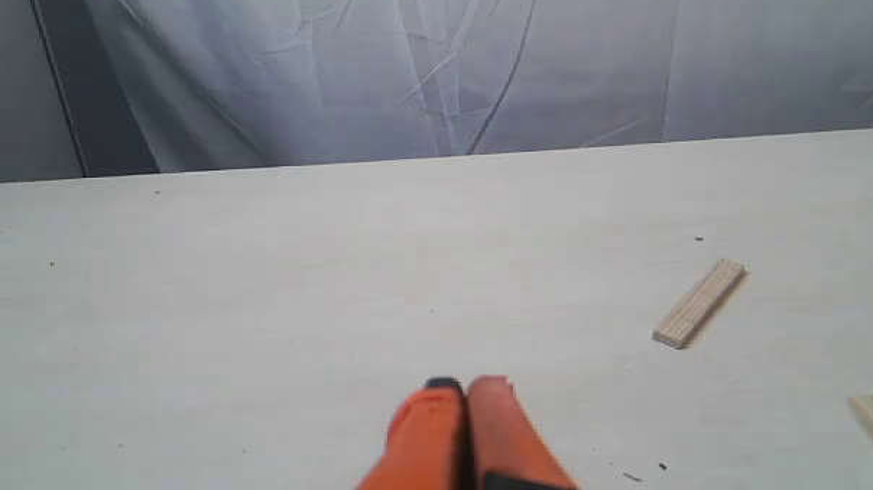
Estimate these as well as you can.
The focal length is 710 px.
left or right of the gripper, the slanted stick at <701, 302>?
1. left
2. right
2

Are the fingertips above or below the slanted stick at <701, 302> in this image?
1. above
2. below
2

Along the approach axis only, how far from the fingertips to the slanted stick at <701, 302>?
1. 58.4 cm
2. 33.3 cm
2

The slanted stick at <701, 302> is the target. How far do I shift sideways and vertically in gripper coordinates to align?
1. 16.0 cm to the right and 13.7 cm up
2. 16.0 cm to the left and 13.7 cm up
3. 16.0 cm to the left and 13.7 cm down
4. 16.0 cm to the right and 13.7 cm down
4

